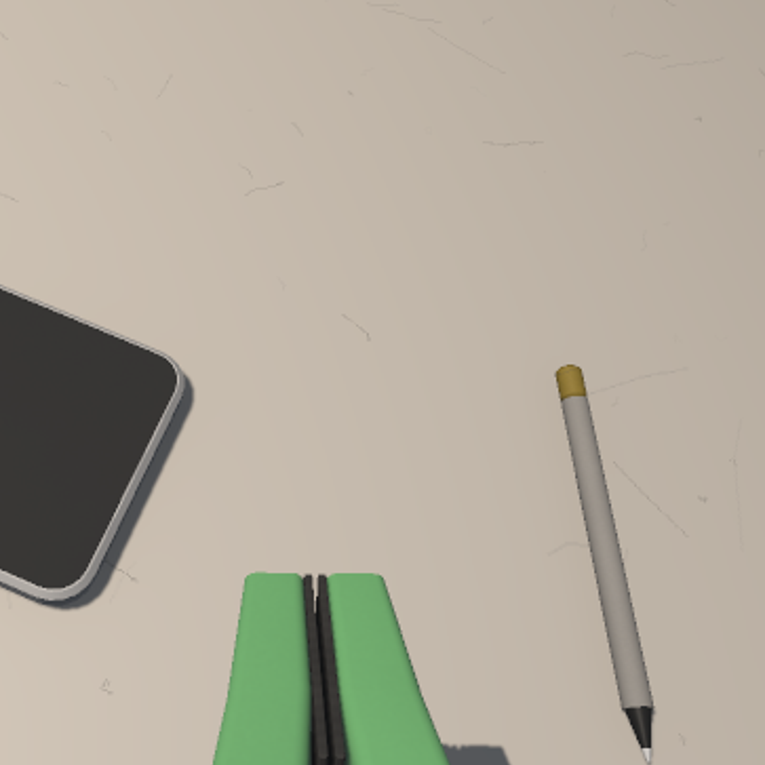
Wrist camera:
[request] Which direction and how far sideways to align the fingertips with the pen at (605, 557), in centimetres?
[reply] Maybe 8.1 centimetres to the right.
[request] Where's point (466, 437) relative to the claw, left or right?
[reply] For point (466, 437), it's right.
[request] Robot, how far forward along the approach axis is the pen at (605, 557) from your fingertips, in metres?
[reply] That'd be 0.088 metres.
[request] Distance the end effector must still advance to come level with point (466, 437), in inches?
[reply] Estimated 4.6 inches.
